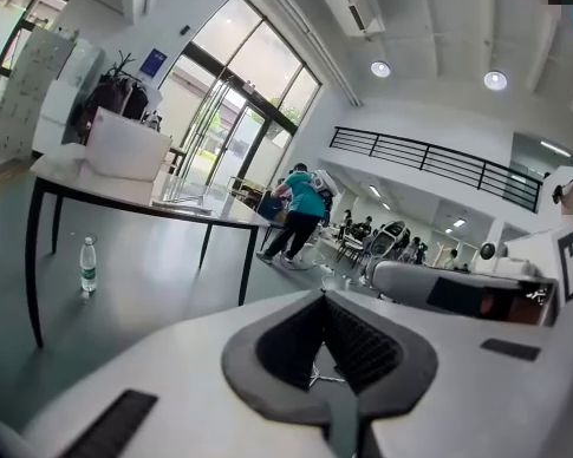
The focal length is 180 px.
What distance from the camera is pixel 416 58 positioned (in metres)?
2.678

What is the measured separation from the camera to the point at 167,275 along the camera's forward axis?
142.4cm

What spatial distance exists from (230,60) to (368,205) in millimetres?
6442

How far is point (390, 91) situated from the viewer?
406.3cm

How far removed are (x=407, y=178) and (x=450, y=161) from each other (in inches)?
49.20

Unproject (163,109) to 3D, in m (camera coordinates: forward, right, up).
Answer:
(2.701, -2.458, 2.155)

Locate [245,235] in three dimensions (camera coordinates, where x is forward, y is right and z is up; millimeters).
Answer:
(3144, -718, -118)

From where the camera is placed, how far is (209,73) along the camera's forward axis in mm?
2804

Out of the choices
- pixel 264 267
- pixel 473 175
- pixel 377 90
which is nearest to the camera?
pixel 264 267

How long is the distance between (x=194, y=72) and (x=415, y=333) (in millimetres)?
4468

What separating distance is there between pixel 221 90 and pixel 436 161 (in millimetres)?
5203

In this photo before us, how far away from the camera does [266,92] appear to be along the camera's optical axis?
3.719 m

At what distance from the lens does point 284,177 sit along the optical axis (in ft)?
16.597

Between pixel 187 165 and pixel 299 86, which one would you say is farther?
pixel 299 86

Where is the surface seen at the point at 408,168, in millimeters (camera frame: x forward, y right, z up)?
(3722, 3099, 1515)

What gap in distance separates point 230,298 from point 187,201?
102.5 cm

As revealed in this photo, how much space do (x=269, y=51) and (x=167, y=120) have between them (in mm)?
2933

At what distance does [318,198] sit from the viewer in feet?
7.379

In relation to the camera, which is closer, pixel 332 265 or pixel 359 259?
pixel 332 265

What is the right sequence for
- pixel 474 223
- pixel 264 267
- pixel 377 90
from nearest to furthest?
pixel 264 267
pixel 474 223
pixel 377 90

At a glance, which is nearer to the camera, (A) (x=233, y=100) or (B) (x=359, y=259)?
(A) (x=233, y=100)

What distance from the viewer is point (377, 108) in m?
4.410

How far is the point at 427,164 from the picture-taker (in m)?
3.432
